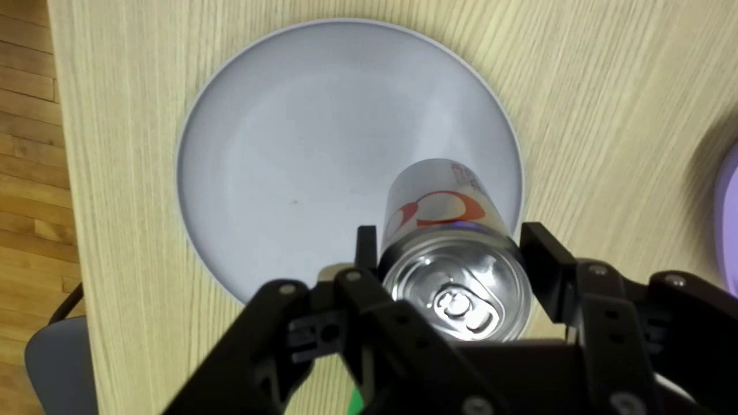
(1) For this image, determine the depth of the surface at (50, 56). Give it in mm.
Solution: It's 1056 millimeters away.
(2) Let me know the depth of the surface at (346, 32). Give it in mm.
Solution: 279 millimeters.
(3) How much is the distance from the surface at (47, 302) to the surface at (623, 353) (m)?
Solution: The distance is about 1.701 meters.
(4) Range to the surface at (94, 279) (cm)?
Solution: Approximately 35.9 centimeters.
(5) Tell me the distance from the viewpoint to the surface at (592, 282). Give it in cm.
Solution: 12.0 centimeters.
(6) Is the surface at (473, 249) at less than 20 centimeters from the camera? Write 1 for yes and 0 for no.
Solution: 1
